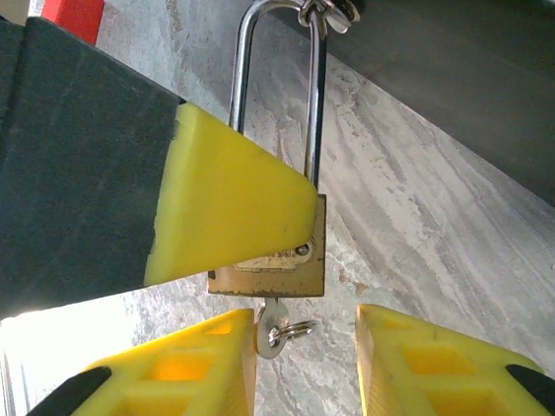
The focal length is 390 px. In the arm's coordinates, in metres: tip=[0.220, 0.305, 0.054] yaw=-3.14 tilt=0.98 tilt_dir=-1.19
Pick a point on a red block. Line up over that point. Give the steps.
Red block: at (72, 12)
Where the gripper would land: (366, 333)
Error right in the image ≈ -0.200 m
Error up in the image ≈ 0.228 m
Image right, in the arm's axes = (cos(yaw), sin(yaw)) = (cos(-3.14), sin(-3.14)) = (-1.000, -0.002)
Image up, in the arm's axes = (-sin(yaw), cos(yaw)) = (0.002, -1.000)
Move = error right * image right + error up * image up = -0.200 * (-1.000, -0.002) + 0.228 * (0.002, -1.000) = (0.200, -0.228) m
Target = tip + move = (0.220, 0.305) + (0.200, -0.228) = (0.420, 0.077) m
Length of the move = sqrt(0.200^2 + (-0.228)^2) = 0.303 m
Lined up to begin with (within 0.02 m)? 0.303 >= 0.02, so no
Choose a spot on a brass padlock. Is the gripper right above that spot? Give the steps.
Brass padlock: at (270, 263)
Where the gripper would land: (366, 333)
Error right in the image ≈ -0.005 m
Error up in the image ≈ 0.014 m
Image right, in the arm's axes = (cos(yaw), sin(yaw)) = (cos(-3.14), sin(-3.14)) = (-1.000, -0.002)
Image up, in the arm's axes = (-sin(yaw), cos(yaw)) = (0.002, -1.000)
Move = error right * image right + error up * image up = -0.005 * (-1.000, -0.002) + 0.014 * (0.002, -1.000) = (0.005, -0.014) m
Target = tip + move = (0.220, 0.305) + (0.005, -0.014) = (0.225, 0.291) m
Length of the move = sqrt(0.005^2 + (-0.014)^2) = 0.015 m
Lined up (within 0.02 m)? 0.015 < 0.02, so yes
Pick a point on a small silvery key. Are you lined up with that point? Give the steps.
Small silvery key: at (274, 322)
Where the gripper would land: (366, 333)
Error right in the image ≈ -0.010 m
Error up in the image ≈ 0.001 m
Image right, in the arm's axes = (cos(yaw), sin(yaw)) = (cos(-3.14), sin(-3.14)) = (-1.000, -0.002)
Image up, in the arm's axes = (-sin(yaw), cos(yaw)) = (0.002, -1.000)
Move = error right * image right + error up * image up = -0.010 * (-1.000, -0.002) + 0.001 * (0.002, -1.000) = (0.010, -0.001) m
Target = tip + move = (0.220, 0.305) + (0.010, -0.001) = (0.230, 0.304) m
Length of the move = sqrt(0.010^2 + (-0.001)^2) = 0.010 m
Lined up (within 0.02 m)? 0.010 < 0.02, so yes
